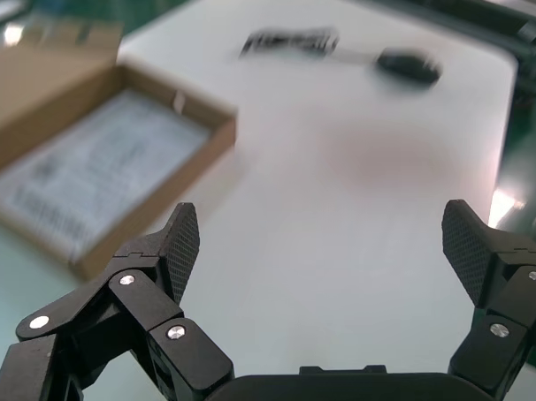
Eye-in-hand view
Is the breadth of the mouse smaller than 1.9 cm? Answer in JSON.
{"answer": false}
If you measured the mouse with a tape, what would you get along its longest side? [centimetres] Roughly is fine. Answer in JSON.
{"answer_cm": 10}
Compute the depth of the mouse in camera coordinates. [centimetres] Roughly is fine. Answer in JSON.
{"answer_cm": 62}
